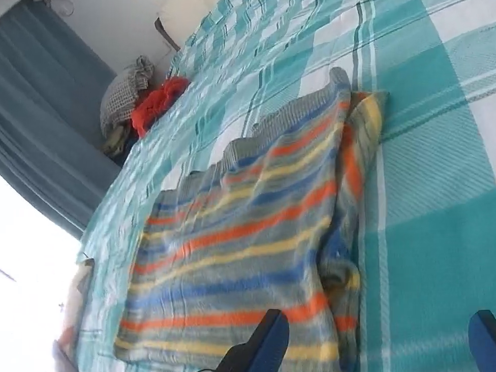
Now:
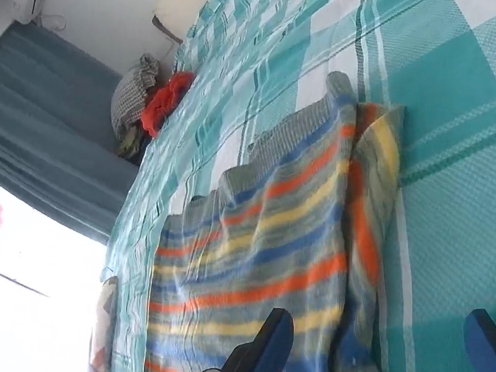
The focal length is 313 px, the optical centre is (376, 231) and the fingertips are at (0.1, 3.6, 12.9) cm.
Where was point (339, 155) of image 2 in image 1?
[336, 120]
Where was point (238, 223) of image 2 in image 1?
[239, 181]
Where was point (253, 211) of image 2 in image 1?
[254, 171]
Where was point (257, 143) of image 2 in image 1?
[263, 121]
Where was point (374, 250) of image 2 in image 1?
[359, 177]
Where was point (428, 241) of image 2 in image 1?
[399, 173]
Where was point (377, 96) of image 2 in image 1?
[367, 87]
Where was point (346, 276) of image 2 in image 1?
[335, 196]
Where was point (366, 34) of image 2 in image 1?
[362, 46]
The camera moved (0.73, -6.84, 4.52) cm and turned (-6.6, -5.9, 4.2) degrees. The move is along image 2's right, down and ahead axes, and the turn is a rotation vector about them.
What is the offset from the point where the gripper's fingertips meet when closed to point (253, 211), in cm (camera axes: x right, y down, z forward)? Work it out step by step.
In image 1: (254, 171)
Lens distortion: small
Without the rotation = (254, 171) rotated by (6.6, 5.9, -4.2) degrees = (282, 143)
Shift in y = 143 - 211 = -68 px
Pixels from centre = 143 - 231 = -88 px
Depth = (focal length * move down - pixels from centre * move ahead) / shift = (313 * (-6.84) - (-88) * 4.52) / (-68) = (-2140.92 - (-397.76)) / (-68) = -1743.16 / (-68) = 25.6 cm
Right of the camera ~ -10.6 cm
Down from the camera ~ -1.8 cm
From the fingertips = (right, down, depth) - fingertips = (-10.6, -1.8, 25.6) - (0.1, 3.6, 12.9) = (-10.7, -5.4, 12.7) cm
Would the fingertips close on that exact spot? no
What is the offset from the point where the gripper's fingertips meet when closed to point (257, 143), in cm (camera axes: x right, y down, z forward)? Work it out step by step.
In image 1: (263, 121)
Lens distortion: too large to triangulate
Depth by eye ~ 26.8 cm
Right of the camera ~ -11.0 cm
Down from the camera ~ -8.3 cm
From the fingertips = (right, down, depth) - fingertips = (-11.0, -8.3, 26.8) - (0.1, 3.6, 12.9) = (-11.1, -11.9, 13.9) cm
Would the fingertips close on that exact spot? no
